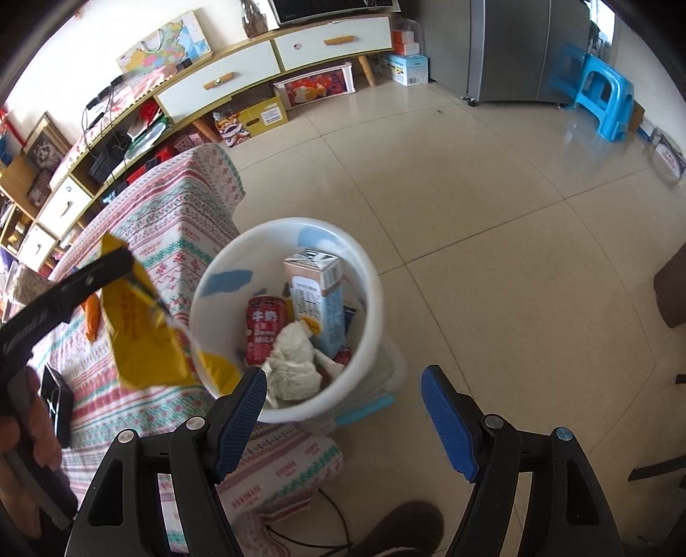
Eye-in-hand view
Prompt: What depth does the camera see the spot at pixel (254,104) at?
Response: The depth is 848 millimeters.

Prompt: Work out how far the spot at pixel (283,344) is from the camera's viewpoint.
Response: The camera is 252 millimeters from the spot at pixel (283,344).

Prompt: does the spot at pixel (447,218) sit further than 300 millimeters away from the lens
Return a boolean.
Response: true

